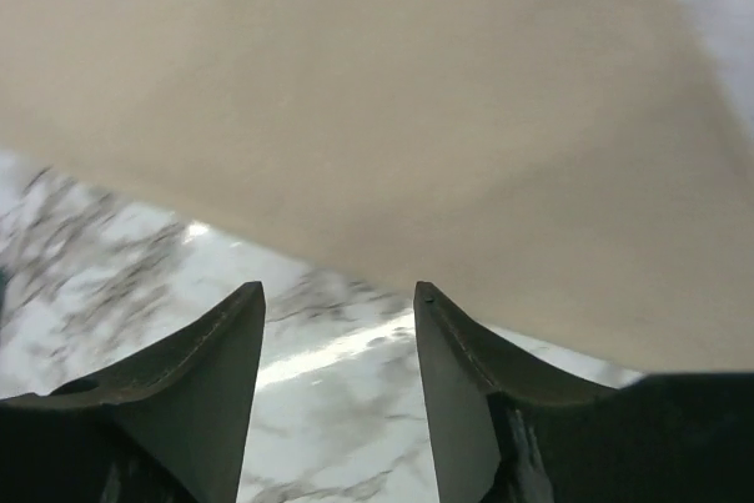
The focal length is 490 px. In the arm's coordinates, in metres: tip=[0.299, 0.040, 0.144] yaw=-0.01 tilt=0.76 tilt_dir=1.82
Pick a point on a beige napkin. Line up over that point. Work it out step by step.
Beige napkin: at (481, 111)
Where the gripper would land: (402, 232)
Gap right in the picture ≈ 0.041 m
Gap up in the picture ≈ 0.064 m
Picture right, in the arm's axes = (cos(yaw), sin(yaw)) = (cos(-0.01), sin(-0.01)) = (1.000, -0.010)
Picture up, in the arm's axes = (-sin(yaw), cos(yaw)) = (0.010, 1.000)
Move = gap right · picture right + gap up · picture up = 0.041 · (1.000, -0.010) + 0.064 · (0.010, 1.000) = (0.042, 0.064) m
New position = tip + move = (0.299, 0.040) + (0.042, 0.064) = (0.341, 0.104) m
Length of the move = √(0.042² + 0.064²) = 0.077 m
Lined up before moving (within 0.02 m)? 0.077 ≥ 0.02, so no
